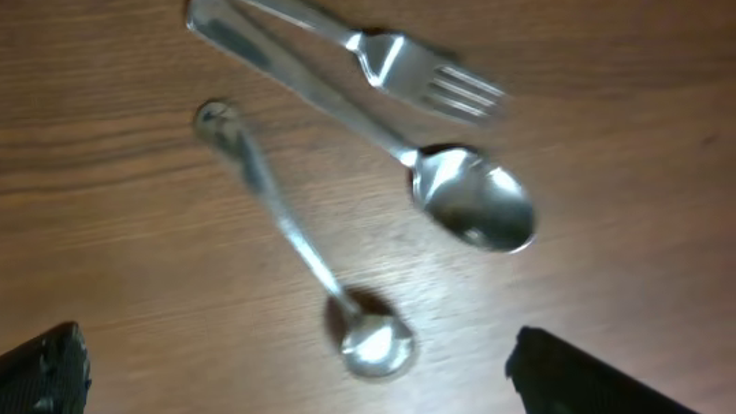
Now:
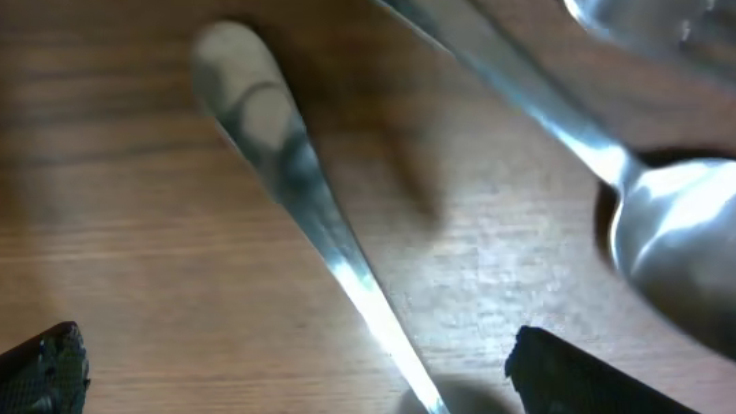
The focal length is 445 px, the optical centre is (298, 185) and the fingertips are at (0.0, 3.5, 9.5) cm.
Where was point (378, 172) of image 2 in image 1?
[296, 170]
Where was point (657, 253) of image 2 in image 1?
[437, 198]
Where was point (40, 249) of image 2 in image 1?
[108, 235]
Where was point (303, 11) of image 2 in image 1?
[251, 93]
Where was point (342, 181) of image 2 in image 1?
[277, 176]
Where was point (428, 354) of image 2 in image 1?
[336, 273]
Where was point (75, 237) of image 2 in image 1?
[130, 225]
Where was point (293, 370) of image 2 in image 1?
[261, 294]
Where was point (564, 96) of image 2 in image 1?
[379, 125]
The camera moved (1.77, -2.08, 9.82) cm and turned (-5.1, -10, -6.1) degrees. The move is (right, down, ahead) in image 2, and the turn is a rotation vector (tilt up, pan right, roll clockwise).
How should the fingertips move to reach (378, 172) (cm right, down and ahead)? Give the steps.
In image 1: (296, 170)
Lens distortion: small
Without the rotation = (296, 170) rotated by (5.1, 10, 6.1) degrees = (378, 134)
Parallax in y = 134 - 172 = -38 px
Pixels from centre = 134 - 185 = -51 px
Depth = (focal length × move down - pixels from centre × move ahead) / parallax = (445 × (-2.08) - (-51) × 9.82) / (-38) = (-925.6 - (-500.82)) / (-38) = -424.78 / (-38) = 11.2 cm
Right of the camera = (x - centre x) × depth / focal length = (378 - 298) × 11.2 / 445 = 2.0 cm
Down from the camera = (y - centre y) × depth / focal length = (172 - 185) × 11.2 / 445 = -0.3 cm
Offset = (right, down, depth) - fingertips = (2.0, -0.3, 11.2) - (0.0, 3.5, 9.5) = (2.0, -3.8, 1.7) cm
Between the fingers? no
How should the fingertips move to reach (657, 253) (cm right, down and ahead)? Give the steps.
In image 1: (437, 198)
Lens distortion: small
Without the rotation = (437, 198) rotated by (5.1, 10, 6.1) degrees = (528, 178)
Parallax in x = 528 - 657 = -129 px
Pixels from centre = 528 - 298 = 230 px
Depth = (focal length × move right - pixels from centre × move ahead) / parallax = (445 × 1.77 - 230 × 9.82) / (-129) = (787.65 - 2258.6) / (-129) = -1470.95 / (-129) = 11.4 cm
Right of the camera = (x - centre x) × depth / focal length = (657 - 298) × 11.4 / 445 = 9.2 cm
Down from the camera = (y - centre y) × depth / focal length = (253 - 185) × 11.4 / 445 = 1.7 cm
Offset = (right, down, depth) - fingertips = (9.2, 1.7, 11.4) - (0.0, 3.5, 9.5) = (9.2, -1.8, 1.9) cm
Between the fingers? no
